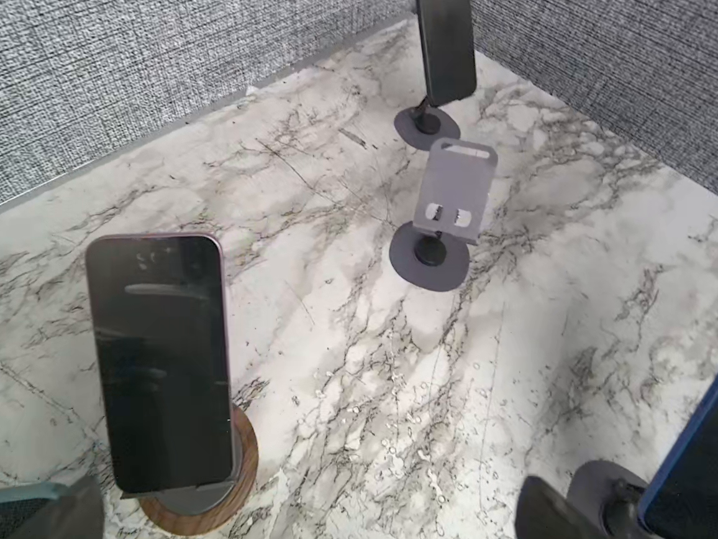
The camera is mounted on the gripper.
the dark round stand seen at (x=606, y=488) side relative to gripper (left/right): Right.
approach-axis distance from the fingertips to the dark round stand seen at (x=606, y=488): 0.149 m.
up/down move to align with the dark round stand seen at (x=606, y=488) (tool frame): 0.206 m down.
